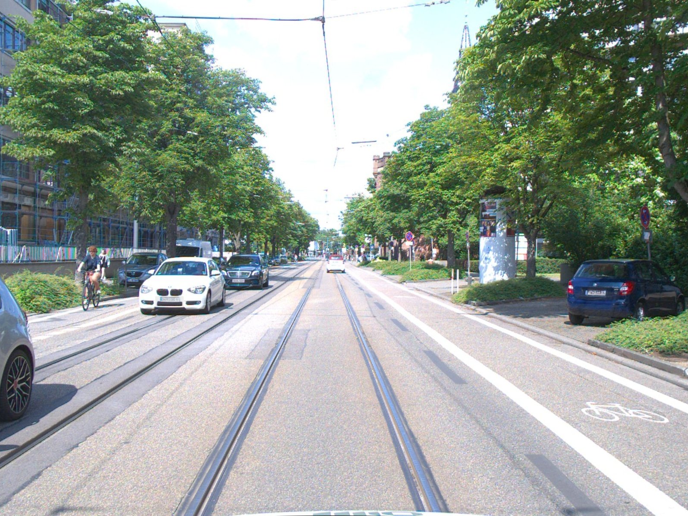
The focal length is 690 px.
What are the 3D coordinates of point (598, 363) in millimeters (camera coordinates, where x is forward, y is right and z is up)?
(10653, 3872, -1530)

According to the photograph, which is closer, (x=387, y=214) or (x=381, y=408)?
(x=381, y=408)

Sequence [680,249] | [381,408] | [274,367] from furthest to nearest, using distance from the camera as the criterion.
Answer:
[680,249]
[274,367]
[381,408]

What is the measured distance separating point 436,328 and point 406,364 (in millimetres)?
5276

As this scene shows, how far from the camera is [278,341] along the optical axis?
12278mm

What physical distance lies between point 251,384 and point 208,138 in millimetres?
28170

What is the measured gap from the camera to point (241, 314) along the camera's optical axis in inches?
696

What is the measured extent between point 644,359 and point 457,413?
5254 mm

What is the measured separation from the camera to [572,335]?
548 inches

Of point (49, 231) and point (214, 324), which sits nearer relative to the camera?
point (214, 324)

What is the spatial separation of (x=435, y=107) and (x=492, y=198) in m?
17.5

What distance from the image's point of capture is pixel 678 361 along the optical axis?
10316 millimetres

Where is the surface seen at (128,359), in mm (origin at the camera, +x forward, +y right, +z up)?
(10001, -3115, -1402)

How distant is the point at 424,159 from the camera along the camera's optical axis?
1713 inches

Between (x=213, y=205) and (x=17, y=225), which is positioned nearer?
(x=17, y=225)

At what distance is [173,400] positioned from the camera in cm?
722

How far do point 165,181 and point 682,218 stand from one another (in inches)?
868

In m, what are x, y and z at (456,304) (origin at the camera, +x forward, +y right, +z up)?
(23.43, 3.76, -1.50)

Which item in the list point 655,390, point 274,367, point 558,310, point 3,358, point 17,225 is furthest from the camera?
point 17,225

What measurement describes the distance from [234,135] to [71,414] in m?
29.1

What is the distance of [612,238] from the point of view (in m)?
29.2

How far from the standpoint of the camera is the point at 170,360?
32.7ft

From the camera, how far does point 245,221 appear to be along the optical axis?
6473 cm
